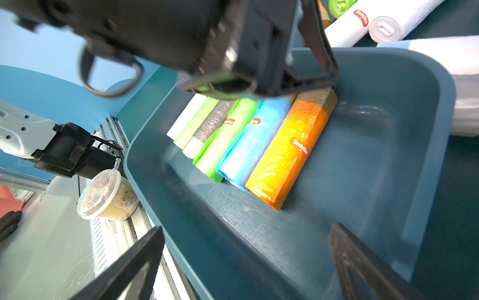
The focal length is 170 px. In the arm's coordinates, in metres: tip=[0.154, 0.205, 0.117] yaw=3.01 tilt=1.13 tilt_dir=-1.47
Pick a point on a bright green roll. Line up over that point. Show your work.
Bright green roll: pixel (240, 115)
Where the gripper would land: (290, 254)
Gap right in the picture: about -0.035 m
Gap up in the picture: about 0.156 m
Picture right, in the arm's axes = (cos(yaw), sin(yaw)) = (cos(3.01), sin(3.01)) = (-0.991, 0.131)
Picture up, in the arm's axes = (-sin(yaw), cos(yaw)) = (-0.131, -0.991)
Move = gap right * picture right + gap up * picture up = -0.035 * (-0.991, 0.131) + 0.156 * (-0.131, -0.991) = (0.014, -0.159) m
Goal = tip + move = (0.154, 0.205) + (0.014, -0.159) = (0.168, 0.046) m
Length of the move = sqrt(0.014^2 + (-0.159)^2) = 0.160 m
Lined up before moving (within 0.02 m)? 0.160 >= 0.02, so no
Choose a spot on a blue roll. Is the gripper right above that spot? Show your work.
Blue roll: pixel (242, 156)
Where the gripper would land: (290, 254)
Gap right in the picture: about -0.033 m
Gap up in the picture: about 0.091 m
Picture right, in the arm's axes = (cos(yaw), sin(yaw)) = (cos(3.01), sin(3.01)) = (-0.991, 0.131)
Picture up, in the arm's axes = (-sin(yaw), cos(yaw)) = (-0.131, -0.991)
Move = gap right * picture right + gap up * picture up = -0.033 * (-0.991, 0.131) + 0.091 * (-0.131, -0.991) = (0.021, -0.095) m
Goal = tip + move = (0.154, 0.205) + (0.021, -0.095) = (0.175, 0.110) m
Length of the move = sqrt(0.021^2 + (-0.095)^2) = 0.097 m
Lined up (within 0.02 m)? 0.097 >= 0.02, so no
